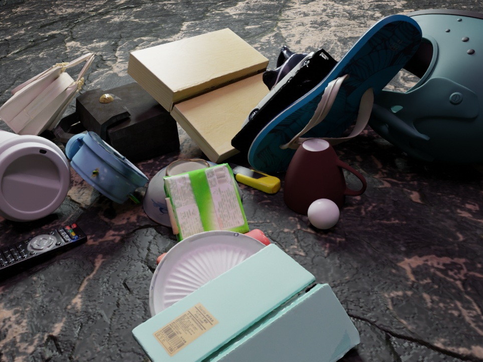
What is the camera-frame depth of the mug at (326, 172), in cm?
64.0
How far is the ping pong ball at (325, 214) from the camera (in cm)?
60.6
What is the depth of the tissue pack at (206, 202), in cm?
61.7
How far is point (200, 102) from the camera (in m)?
0.805
